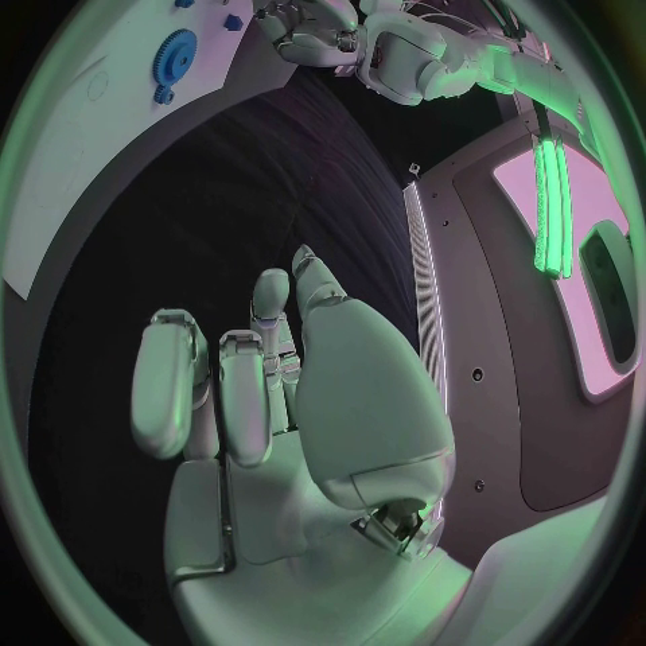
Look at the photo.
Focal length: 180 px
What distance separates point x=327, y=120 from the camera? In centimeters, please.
approx. 134.6 centimeters
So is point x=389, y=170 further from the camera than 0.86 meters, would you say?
yep
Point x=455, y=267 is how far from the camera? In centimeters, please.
approx. 144.0 centimeters
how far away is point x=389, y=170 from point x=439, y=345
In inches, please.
approx. 81.6 inches
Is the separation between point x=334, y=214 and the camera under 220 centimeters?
yep
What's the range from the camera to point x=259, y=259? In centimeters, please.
approx. 73.7 centimeters
